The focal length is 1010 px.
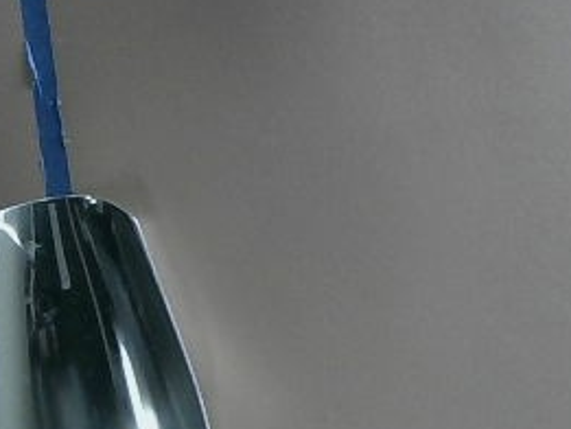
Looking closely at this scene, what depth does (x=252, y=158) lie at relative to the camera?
0.380 m

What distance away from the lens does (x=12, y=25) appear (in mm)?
380

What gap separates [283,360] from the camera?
381 mm

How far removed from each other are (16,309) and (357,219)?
129mm

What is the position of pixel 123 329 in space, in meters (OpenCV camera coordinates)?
(-0.058, 0.041, 0.359)

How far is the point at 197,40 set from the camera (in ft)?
1.246

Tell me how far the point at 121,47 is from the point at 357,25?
0.294 ft

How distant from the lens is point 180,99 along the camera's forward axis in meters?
0.380

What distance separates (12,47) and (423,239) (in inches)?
6.76

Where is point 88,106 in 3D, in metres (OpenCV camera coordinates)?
(-0.075, -0.041, 0.380)

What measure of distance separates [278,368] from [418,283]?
0.061 meters

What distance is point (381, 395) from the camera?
38.1 cm

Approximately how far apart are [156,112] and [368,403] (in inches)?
5.32

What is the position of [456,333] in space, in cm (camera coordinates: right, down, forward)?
(6.3, 4.4, 38.1)

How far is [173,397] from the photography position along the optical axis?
0.353 m

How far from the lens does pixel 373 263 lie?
0.381m

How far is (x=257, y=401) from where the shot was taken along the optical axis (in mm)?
381

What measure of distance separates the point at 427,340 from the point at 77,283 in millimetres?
131
